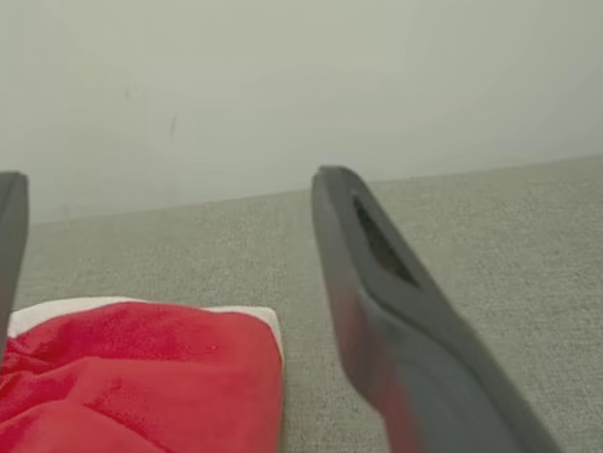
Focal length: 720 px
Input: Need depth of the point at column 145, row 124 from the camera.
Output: The point at column 145, row 124 appears at a camera distance of 61.1 centimeters.
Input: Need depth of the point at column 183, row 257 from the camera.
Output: The point at column 183, row 257 appears at a camera distance of 40.4 centimeters.
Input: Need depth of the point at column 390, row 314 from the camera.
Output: The point at column 390, row 314 appears at a camera distance of 8.7 centimeters.
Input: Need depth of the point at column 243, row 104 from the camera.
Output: The point at column 243, row 104 appears at a camera distance of 60.1 centimeters.
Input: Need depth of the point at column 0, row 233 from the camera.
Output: The point at column 0, row 233 appears at a camera distance of 9.3 centimeters.
